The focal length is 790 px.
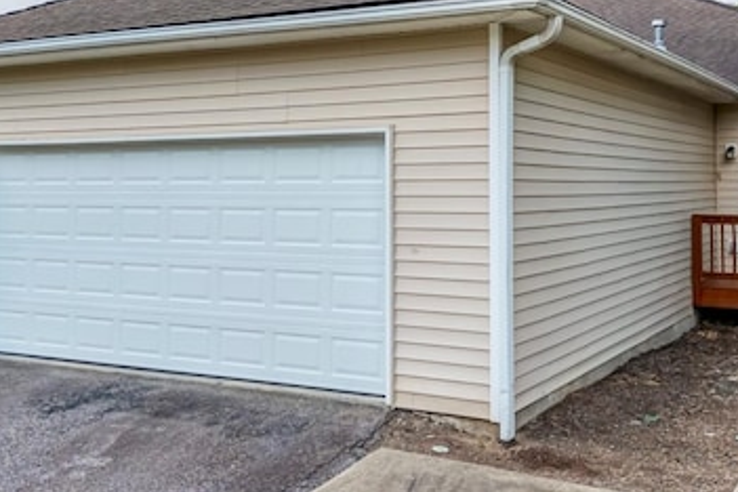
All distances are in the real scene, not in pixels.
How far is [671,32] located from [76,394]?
9.71 m

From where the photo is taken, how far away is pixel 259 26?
17.5ft

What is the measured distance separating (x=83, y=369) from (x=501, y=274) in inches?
151

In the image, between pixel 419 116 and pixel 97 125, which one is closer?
pixel 419 116

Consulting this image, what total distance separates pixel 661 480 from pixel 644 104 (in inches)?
169

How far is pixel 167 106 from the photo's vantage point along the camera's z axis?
6.29 m

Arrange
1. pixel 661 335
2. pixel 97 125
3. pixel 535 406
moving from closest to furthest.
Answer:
pixel 535 406
pixel 97 125
pixel 661 335

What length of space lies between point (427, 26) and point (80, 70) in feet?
10.7

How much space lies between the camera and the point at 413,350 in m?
5.45

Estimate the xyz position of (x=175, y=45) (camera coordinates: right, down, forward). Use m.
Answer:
(-1.42, -1.48, 5.80)

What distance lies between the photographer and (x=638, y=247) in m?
7.51

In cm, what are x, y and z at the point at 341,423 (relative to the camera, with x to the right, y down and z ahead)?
(-17, 114, 531)

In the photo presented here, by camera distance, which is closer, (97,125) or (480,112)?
(480,112)

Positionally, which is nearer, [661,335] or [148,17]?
[148,17]

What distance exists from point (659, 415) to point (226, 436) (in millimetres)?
3015

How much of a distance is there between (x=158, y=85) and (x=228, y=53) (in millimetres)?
720

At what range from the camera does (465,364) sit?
5.24 m

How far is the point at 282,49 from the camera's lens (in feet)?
18.8

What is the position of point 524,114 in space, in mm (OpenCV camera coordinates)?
(1054, -889, 5236)

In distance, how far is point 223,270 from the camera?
20.6ft

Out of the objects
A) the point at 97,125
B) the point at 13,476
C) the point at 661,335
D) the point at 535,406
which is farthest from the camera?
the point at 661,335

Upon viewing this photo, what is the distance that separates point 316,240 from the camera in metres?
5.87

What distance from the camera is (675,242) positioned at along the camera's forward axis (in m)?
8.64
